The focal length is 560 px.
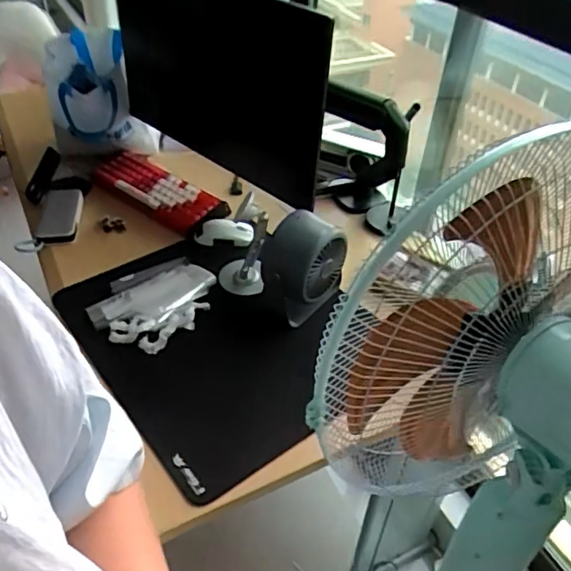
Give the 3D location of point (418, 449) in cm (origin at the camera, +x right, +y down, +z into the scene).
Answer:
(17.7, 22.0, 75.0)

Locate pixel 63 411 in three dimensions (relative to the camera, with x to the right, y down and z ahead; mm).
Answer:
(-112, 63, 282)

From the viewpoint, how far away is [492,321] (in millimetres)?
527

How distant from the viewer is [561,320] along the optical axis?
22.24 inches

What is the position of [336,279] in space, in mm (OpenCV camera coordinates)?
(82, -10, 901)

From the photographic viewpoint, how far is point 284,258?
2.804 ft

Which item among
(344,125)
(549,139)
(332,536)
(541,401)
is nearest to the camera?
(549,139)

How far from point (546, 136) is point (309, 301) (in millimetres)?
463

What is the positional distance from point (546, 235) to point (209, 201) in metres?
0.644

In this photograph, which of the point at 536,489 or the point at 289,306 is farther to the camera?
the point at 289,306

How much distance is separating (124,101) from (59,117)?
134 mm

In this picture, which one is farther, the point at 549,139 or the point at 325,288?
the point at 325,288

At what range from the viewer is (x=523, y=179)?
50.5 centimetres

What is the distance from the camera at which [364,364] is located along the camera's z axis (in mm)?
512

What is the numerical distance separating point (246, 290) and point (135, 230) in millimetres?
257

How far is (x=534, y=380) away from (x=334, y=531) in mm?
869

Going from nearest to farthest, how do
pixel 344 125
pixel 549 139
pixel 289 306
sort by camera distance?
1. pixel 549 139
2. pixel 289 306
3. pixel 344 125

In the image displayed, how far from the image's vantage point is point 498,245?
561mm

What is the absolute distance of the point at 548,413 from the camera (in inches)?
23.22

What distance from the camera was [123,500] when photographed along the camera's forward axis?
361 millimetres

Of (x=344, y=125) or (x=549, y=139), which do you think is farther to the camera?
(x=344, y=125)

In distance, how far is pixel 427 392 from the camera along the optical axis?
0.635 meters

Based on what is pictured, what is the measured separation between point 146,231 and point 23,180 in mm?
354
